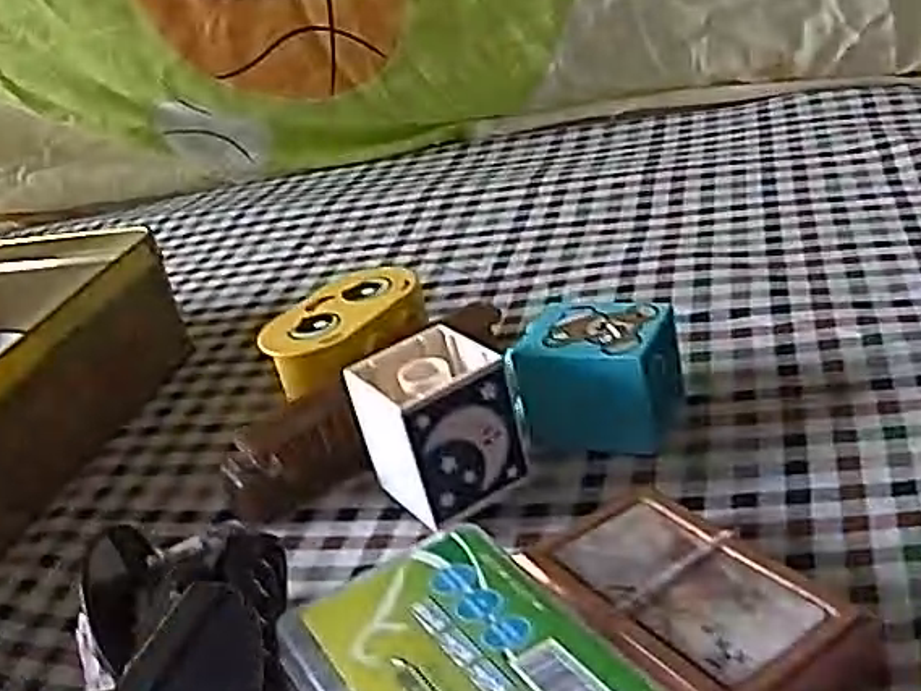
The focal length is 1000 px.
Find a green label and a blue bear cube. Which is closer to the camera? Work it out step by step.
Green label: at (484, 688), depth ~ 16.7 cm
Blue bear cube: at (601, 381), depth ~ 26.1 cm
Comparison: 16.7 < 26.1
Closer: green label
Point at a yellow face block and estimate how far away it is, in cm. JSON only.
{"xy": [368, 308], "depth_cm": 30.8}
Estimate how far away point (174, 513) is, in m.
0.27
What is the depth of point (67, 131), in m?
0.54
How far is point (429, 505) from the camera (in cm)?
24.0
